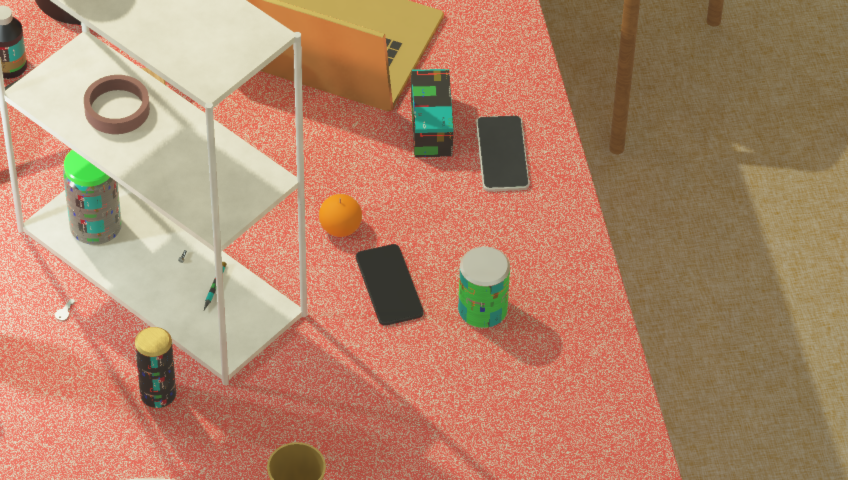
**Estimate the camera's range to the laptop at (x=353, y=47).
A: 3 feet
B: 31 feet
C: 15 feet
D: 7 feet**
C

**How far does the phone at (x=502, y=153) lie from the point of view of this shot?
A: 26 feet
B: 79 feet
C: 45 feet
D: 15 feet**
D

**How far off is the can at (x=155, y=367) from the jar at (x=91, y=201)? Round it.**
1 foot

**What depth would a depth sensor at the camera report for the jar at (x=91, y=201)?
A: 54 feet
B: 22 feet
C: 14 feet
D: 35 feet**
C

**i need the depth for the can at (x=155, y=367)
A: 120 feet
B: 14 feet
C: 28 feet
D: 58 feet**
B

